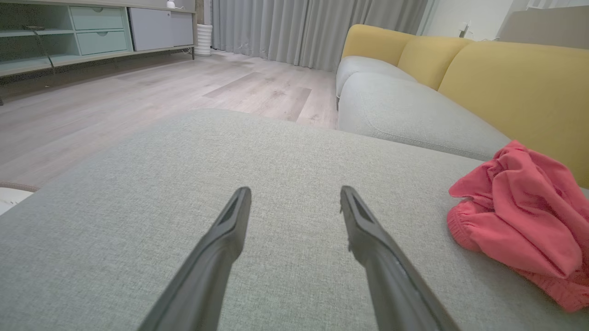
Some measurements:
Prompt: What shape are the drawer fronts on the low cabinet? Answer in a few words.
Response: Rectangular

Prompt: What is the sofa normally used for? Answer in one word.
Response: Sitting

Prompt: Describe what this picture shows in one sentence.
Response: Two dark gripper fingers reach over a grey cushioned seat with a crumpled coral-red cloth on it, in a room with a sofa, a low cabinet and curtains.

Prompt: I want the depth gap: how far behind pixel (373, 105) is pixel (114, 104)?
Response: around 0.478 m

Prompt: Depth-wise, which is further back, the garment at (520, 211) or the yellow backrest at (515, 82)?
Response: the yellow backrest

